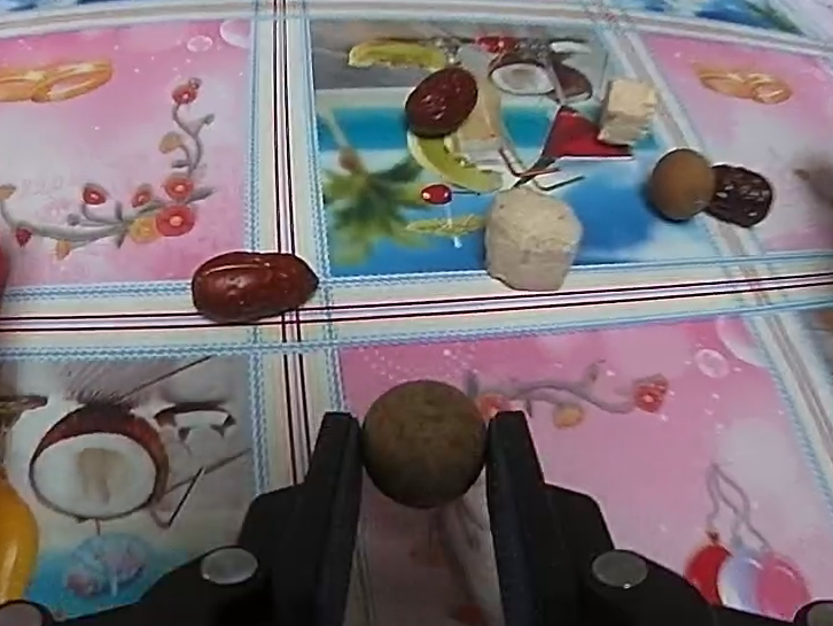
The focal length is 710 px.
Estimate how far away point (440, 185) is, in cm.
22.0
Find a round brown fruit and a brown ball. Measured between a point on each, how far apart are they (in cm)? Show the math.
Round brown fruit: pixel (684, 172), depth: about 21.4 cm
Brown ball: pixel (422, 432), depth: about 11.2 cm
Difference across the image: about 10.1 cm
Depth difference = 21.4 - 11.2 = 10.2 cm
Total distance = sqrt(difference across the image^2 + depth difference^2) = sqrt(10.1^2 + 10.2^2) = 14.4 cm
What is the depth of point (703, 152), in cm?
25.3
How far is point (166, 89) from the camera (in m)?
0.23
